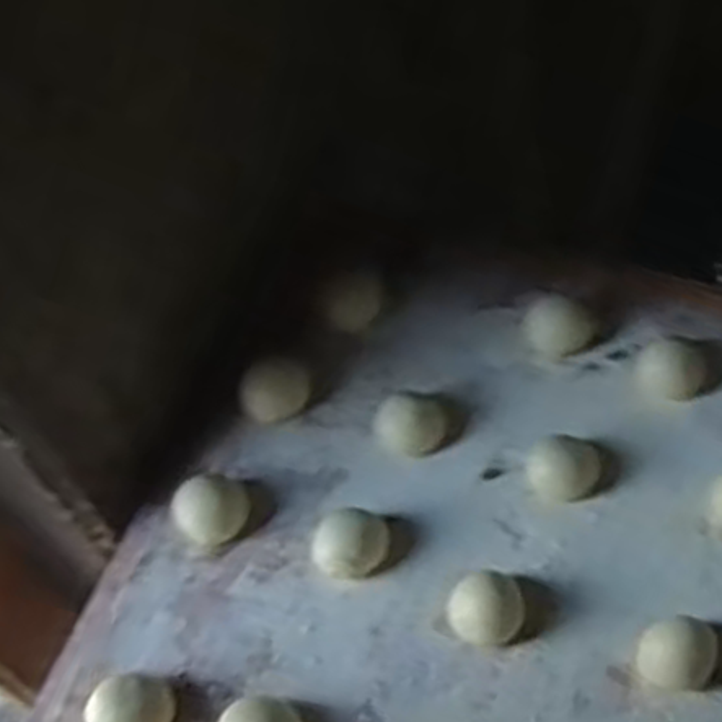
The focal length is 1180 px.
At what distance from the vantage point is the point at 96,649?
551mm

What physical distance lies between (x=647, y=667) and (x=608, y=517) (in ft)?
0.273

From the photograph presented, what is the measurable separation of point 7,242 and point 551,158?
3.009 ft

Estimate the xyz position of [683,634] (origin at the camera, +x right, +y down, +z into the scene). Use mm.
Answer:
(138, 117, 485)

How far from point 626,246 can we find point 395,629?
0.970 m

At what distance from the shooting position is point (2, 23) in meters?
0.484

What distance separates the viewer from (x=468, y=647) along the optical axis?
0.519 m

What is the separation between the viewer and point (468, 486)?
22.49 inches

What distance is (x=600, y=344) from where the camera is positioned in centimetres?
60.4

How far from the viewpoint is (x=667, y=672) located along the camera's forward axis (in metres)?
0.485

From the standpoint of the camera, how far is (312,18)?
690 millimetres

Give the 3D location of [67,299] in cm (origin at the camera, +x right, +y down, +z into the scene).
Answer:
(-12.2, -2.4, 54.6)

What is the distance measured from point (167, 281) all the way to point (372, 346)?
0.103 metres

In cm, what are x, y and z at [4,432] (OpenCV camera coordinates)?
(-14.7, 3.3, 53.2)

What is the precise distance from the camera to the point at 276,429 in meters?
0.604

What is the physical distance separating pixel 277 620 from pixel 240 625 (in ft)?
0.056

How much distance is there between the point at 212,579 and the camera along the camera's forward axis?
1.845 ft

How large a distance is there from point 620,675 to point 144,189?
30.7 cm
